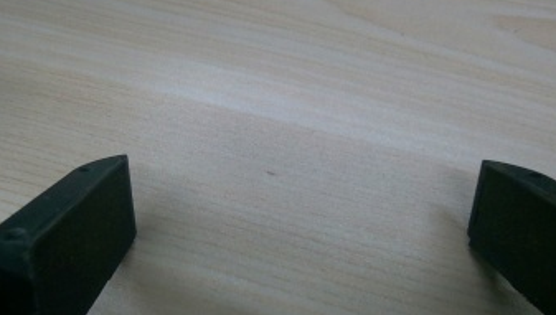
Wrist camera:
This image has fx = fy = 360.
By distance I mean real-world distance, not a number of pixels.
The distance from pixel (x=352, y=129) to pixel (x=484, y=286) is 37 millimetres.
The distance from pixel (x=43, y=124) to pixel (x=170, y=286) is 46 millimetres.
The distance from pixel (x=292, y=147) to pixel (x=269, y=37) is 32 millimetres.
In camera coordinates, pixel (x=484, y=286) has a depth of 64 millimetres.
